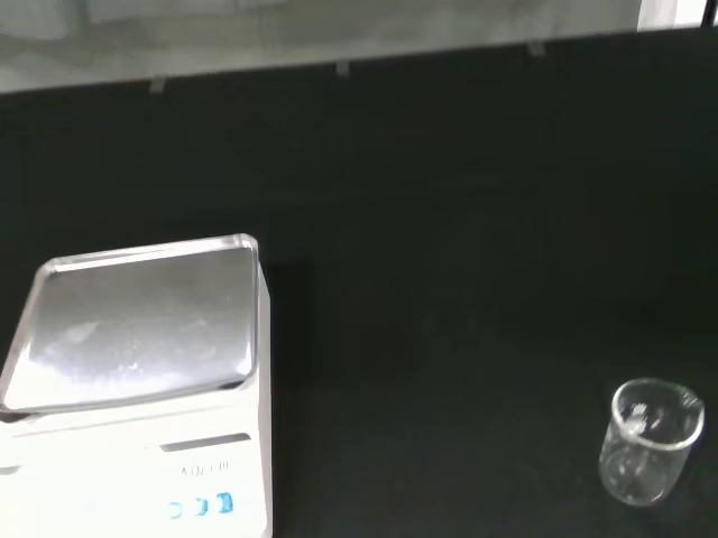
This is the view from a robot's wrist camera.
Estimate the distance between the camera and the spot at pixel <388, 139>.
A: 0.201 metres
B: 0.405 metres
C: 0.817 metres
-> C
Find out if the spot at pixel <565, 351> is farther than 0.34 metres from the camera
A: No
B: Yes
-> B
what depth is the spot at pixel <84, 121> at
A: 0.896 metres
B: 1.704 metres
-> A
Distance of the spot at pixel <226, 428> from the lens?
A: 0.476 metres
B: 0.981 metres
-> A
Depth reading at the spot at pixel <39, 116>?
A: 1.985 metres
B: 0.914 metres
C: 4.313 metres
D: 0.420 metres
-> B
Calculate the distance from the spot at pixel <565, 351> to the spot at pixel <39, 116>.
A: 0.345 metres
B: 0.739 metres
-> B
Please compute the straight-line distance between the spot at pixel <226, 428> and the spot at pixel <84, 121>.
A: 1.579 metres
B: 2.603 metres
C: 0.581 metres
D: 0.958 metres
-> C
